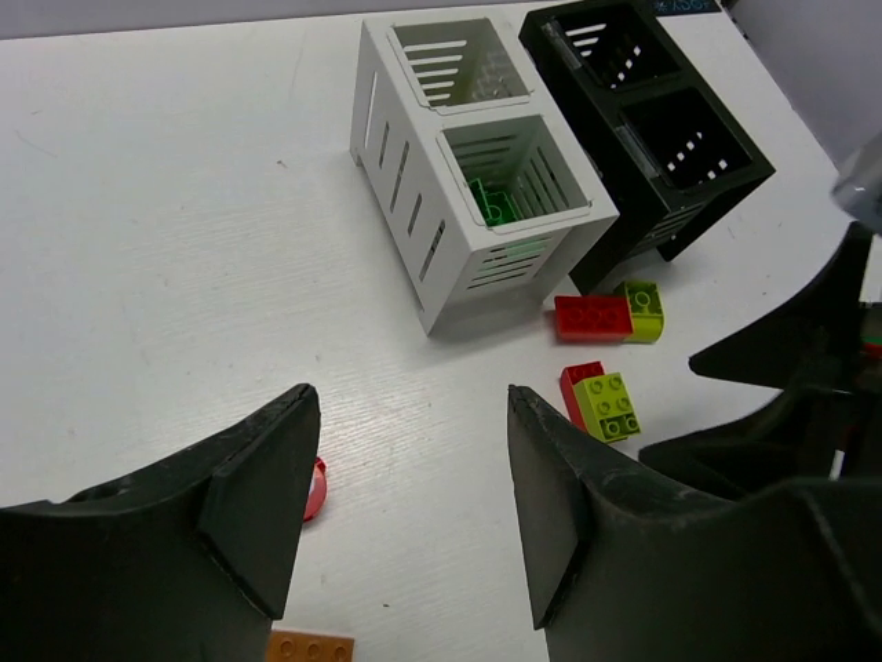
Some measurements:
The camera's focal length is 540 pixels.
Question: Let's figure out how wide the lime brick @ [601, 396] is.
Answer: 0.035 m

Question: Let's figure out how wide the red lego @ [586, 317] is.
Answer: 0.038 m

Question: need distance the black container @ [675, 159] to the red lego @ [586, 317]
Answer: 0.151 m

